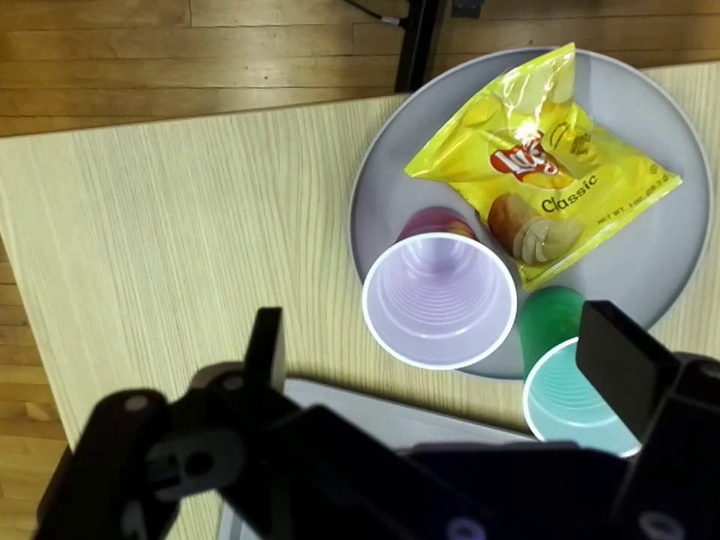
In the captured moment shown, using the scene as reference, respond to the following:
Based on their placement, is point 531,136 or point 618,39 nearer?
point 531,136

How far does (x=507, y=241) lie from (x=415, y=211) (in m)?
0.074

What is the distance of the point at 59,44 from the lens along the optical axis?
118.2 cm

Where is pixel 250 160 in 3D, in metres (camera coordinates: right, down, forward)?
(-0.089, -0.089, 0.443)

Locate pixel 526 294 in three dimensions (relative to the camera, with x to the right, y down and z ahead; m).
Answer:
(0.135, 0.020, 0.457)

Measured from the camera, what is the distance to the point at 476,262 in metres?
0.440

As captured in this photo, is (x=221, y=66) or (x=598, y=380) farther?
(x=221, y=66)

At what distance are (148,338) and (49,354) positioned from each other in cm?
11.2

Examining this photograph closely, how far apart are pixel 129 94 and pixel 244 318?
0.933 metres

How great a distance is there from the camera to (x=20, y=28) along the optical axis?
118.0cm

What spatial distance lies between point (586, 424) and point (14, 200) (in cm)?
50.0

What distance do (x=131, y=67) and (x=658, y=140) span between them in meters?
1.115

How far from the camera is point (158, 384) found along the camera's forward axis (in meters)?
0.523

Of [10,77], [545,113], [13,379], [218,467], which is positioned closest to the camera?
[218,467]

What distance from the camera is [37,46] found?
3.899 ft

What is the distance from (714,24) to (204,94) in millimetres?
1005

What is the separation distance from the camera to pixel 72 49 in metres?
1.184

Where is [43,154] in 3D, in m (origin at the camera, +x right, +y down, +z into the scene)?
(-0.272, -0.099, 0.457)

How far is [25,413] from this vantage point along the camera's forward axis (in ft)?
5.122

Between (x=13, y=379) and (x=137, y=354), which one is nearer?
(x=137, y=354)

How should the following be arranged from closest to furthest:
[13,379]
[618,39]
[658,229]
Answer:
[658,229] < [618,39] < [13,379]

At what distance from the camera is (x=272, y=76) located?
116.3 cm

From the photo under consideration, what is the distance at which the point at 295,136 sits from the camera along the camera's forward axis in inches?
17.05
